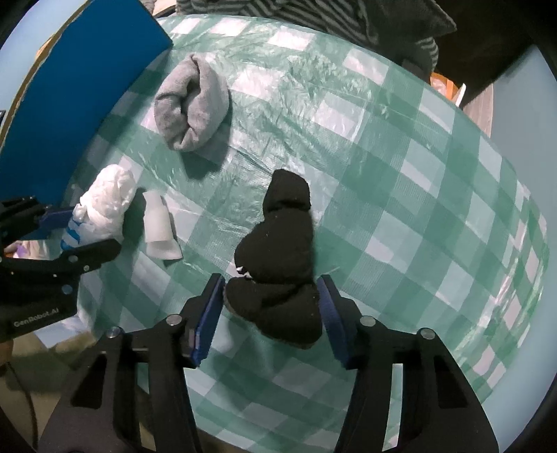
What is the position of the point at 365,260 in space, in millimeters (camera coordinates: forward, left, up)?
(127, -61, -22)

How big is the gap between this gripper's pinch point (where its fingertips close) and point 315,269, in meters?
0.03

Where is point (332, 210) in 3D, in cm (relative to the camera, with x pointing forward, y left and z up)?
(13.1, -3.9, 0.9)

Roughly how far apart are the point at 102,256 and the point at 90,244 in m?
0.01

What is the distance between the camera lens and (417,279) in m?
0.12

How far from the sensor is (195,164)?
0.478ft

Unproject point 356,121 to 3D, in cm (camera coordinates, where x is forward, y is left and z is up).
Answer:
(13.0, -6.1, 7.3)

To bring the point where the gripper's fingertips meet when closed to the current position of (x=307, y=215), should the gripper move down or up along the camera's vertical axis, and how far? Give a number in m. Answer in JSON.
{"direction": "up", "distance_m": 0.042}

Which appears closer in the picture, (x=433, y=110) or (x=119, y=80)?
(x=433, y=110)

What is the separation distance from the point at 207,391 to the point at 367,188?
0.673 ft

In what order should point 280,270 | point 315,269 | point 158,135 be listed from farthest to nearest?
1. point 158,135
2. point 315,269
3. point 280,270

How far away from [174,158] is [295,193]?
99mm

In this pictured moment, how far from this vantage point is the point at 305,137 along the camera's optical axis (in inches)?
5.31

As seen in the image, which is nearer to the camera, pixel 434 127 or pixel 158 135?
pixel 434 127

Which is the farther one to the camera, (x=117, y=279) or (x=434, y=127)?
(x=117, y=279)

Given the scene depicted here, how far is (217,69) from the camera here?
14.6 cm

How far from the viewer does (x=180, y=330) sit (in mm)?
70

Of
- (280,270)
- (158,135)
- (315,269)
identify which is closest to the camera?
(280,270)

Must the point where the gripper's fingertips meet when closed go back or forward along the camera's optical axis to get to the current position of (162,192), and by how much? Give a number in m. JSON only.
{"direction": "forward", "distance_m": 0.020}

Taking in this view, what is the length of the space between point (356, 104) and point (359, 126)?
0.063 feet

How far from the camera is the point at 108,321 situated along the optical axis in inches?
6.20

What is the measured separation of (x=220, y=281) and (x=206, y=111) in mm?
100

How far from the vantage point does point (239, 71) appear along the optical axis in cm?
14.3

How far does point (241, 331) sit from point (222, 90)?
0.17m

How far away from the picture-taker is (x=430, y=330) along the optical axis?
0.06 m

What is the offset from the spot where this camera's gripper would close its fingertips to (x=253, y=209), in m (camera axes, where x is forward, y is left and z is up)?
(0.009, 0.012, 0.046)

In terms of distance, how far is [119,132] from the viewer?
0.527ft
